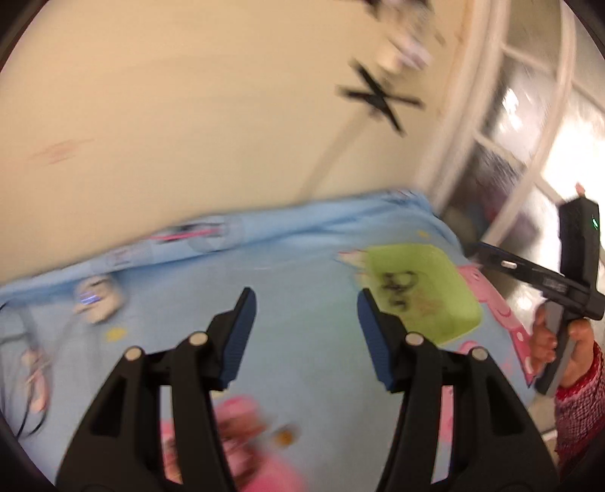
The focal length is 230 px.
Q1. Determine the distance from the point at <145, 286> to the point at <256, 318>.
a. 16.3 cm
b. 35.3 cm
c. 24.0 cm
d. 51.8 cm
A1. a

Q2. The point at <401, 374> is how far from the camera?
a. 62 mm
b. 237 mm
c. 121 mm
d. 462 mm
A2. a

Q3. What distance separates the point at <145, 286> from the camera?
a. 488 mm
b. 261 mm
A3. b

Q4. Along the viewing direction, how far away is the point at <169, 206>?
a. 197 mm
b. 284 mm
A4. b

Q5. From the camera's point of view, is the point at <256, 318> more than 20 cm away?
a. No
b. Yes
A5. b

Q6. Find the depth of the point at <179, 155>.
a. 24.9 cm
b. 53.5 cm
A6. a

